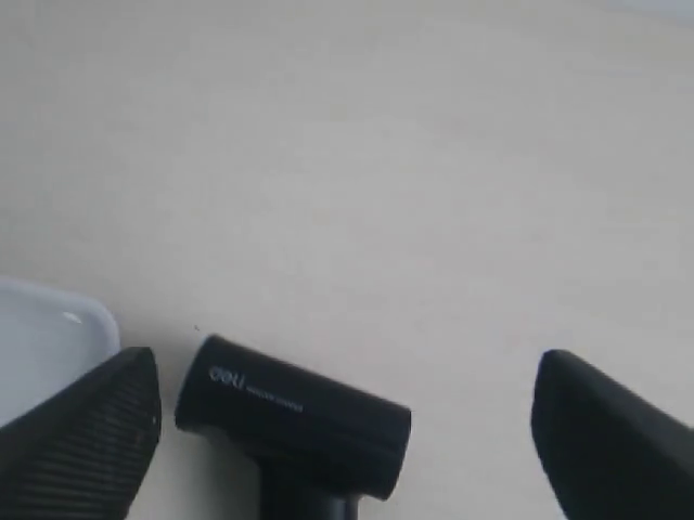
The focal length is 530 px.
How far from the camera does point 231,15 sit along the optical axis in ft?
1.36

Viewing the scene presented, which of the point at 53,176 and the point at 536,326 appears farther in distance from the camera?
the point at 53,176

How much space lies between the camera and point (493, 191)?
35.3 centimetres

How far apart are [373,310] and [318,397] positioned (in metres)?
0.10

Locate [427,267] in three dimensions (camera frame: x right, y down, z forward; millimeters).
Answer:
(50, 17, 327)

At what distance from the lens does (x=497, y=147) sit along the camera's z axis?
0.37 m

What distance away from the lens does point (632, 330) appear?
313mm

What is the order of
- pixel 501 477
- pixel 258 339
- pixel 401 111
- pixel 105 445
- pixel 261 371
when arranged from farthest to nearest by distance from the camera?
1. pixel 401 111
2. pixel 258 339
3. pixel 501 477
4. pixel 261 371
5. pixel 105 445

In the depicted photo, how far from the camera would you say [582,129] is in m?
0.38

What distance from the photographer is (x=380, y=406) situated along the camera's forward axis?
8.97 inches

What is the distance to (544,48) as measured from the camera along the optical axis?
1.349 ft

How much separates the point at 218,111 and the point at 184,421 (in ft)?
0.74

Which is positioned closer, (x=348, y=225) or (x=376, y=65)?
(x=348, y=225)

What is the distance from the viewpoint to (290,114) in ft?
1.23

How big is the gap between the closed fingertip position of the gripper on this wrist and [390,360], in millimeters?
185

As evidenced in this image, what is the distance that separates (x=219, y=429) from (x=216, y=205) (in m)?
0.16

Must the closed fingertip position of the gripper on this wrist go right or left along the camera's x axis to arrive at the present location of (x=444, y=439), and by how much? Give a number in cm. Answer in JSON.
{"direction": "right", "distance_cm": 5.0}

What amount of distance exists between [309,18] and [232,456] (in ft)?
1.04

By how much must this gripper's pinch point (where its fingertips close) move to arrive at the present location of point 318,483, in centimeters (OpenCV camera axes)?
(-1.3, 6.5, 9.7)

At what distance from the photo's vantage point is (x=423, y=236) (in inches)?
13.24

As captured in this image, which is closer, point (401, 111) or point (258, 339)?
point (258, 339)

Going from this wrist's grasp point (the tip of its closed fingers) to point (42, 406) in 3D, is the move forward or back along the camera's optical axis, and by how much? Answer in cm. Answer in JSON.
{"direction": "back", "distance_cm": 3.1}

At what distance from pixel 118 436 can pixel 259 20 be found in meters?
0.38

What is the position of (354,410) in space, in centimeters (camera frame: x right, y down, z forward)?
(0.3, 7.1, 22.3)

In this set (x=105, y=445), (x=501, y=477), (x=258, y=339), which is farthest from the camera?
(x=258, y=339)

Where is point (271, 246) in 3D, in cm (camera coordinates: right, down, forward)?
(-4.6, 0.4, 33.0)

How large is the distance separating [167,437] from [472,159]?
252 millimetres
